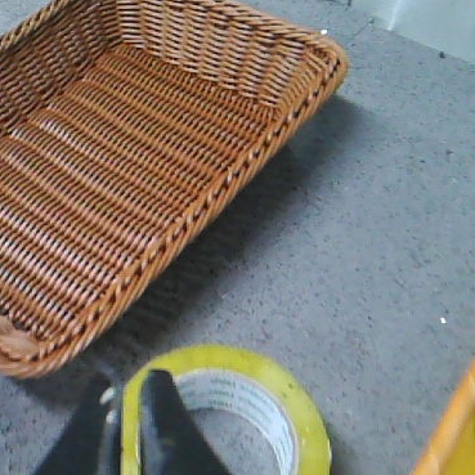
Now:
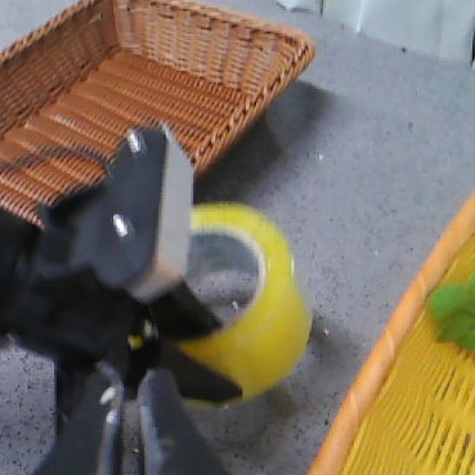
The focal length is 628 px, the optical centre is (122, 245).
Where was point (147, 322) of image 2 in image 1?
hidden
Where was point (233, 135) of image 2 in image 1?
[252, 174]
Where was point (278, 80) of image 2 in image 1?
[305, 104]
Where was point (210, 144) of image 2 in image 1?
[225, 185]
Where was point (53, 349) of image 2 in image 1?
moved
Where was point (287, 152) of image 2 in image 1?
[308, 181]
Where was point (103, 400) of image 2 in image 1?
on the gripper
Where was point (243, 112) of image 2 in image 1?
[265, 144]
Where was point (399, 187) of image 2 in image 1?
[435, 230]
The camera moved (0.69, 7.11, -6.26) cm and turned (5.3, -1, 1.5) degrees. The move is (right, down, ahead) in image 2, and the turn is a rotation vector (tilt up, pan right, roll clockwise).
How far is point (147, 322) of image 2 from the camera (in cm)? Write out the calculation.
Match in image 1: hidden, so can't triangulate
Estimated depth ≈ 29.3 cm
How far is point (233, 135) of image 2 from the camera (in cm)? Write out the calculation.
Match in image 1: (252, 174)
Lens distortion: small
Without the rotation = (252, 174) rotated by (-5.3, 1, -1.5) degrees = (261, 229)
Disparity in y = 229 - 135 = 94 px
Pixels from centre = 229 - 245 = -16 px
Depth = (focal length · move down - pixels from centre · move ahead) / disparity = (628 · 7.11 - (-16) · (-6.26)) / 94 = (4465.08 - 100.16) / 94 = 4364.92 / 94 = 46.4 cm
